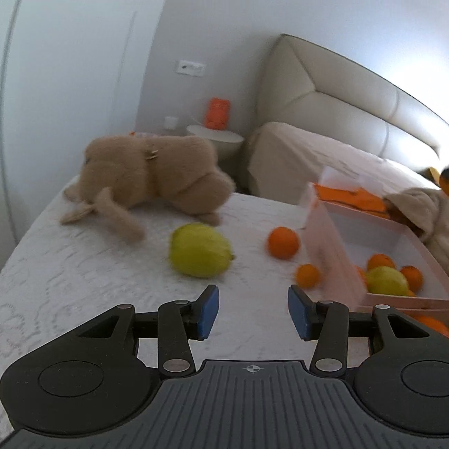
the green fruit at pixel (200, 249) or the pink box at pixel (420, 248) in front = green fruit
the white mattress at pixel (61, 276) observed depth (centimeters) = 20.6
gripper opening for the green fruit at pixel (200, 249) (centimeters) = 6.7
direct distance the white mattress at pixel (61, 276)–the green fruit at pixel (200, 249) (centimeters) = 15.2
